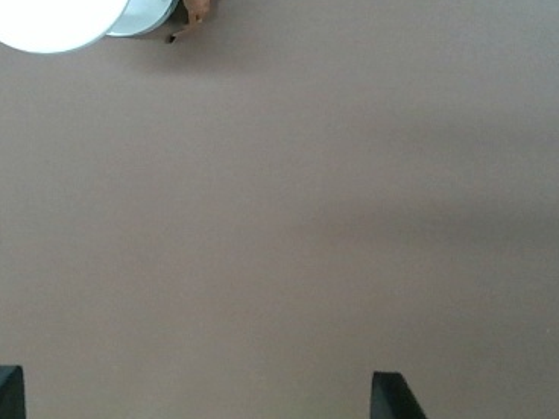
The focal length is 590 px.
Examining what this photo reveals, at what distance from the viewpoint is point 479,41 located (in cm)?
60.0

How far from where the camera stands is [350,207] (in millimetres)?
645

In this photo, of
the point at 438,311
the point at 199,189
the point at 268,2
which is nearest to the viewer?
the point at 268,2

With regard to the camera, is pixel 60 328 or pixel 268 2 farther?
pixel 60 328

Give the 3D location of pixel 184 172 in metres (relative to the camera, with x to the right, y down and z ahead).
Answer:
(-0.104, -0.041, 0.633)

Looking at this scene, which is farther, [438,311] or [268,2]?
[438,311]

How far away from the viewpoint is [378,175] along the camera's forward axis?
63.6 cm

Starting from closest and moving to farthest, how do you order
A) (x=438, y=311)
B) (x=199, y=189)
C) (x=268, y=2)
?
(x=268, y=2) < (x=199, y=189) < (x=438, y=311)

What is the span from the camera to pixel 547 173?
0.638 meters

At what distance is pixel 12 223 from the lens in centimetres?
64.8

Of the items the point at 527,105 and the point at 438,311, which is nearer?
the point at 527,105

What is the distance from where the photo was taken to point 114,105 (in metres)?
0.612

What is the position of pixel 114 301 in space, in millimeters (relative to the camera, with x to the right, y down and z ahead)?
(-192, 106, 675)

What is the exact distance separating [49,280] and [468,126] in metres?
0.494

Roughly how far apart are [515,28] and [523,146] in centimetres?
12.2

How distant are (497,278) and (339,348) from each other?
0.630 feet

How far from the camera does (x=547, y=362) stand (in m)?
0.699

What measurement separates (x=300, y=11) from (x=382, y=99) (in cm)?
12.4

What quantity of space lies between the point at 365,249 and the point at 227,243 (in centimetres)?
15.2

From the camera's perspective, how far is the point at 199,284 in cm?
66.9

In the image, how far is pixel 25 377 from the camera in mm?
704

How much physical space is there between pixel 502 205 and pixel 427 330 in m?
0.162

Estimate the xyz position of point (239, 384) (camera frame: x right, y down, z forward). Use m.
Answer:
(-0.049, 0.207, 0.706)
